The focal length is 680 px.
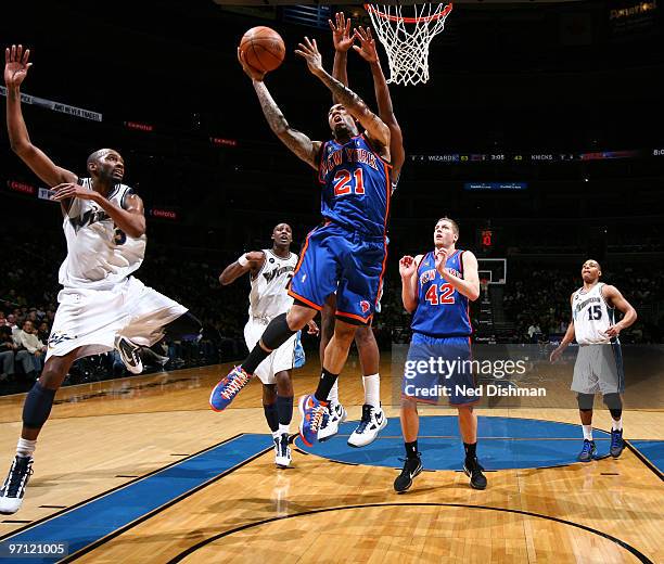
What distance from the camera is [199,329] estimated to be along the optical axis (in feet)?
14.4

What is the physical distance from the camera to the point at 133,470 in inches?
231

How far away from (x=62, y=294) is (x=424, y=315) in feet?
8.96

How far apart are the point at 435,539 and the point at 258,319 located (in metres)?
3.01

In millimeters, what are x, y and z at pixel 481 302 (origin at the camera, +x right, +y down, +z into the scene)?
(2957, 398, 13547)

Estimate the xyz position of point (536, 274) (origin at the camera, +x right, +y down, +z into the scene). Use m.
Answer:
(9.08, -0.31, 30.33)

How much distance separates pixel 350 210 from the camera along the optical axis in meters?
4.15

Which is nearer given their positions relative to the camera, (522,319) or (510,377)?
(510,377)

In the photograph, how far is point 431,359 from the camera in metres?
5.30

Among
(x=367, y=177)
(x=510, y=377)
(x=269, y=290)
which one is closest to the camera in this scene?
(x=367, y=177)

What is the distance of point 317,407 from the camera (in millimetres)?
4227

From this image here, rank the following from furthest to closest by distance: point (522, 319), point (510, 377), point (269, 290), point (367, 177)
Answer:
point (522, 319)
point (510, 377)
point (269, 290)
point (367, 177)

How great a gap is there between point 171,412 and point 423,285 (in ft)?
17.8

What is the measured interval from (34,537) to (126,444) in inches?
127

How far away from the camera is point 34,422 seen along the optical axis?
409 centimetres

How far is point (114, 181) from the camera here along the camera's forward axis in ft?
14.1

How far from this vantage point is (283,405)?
6.14 metres

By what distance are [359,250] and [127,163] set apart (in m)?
22.5

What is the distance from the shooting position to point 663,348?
19641mm

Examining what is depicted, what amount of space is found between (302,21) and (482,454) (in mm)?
20831

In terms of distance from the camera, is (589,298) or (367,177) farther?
(589,298)

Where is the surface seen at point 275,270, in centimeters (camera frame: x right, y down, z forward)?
(-53, -11, 636)

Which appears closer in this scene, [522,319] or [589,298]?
[589,298]
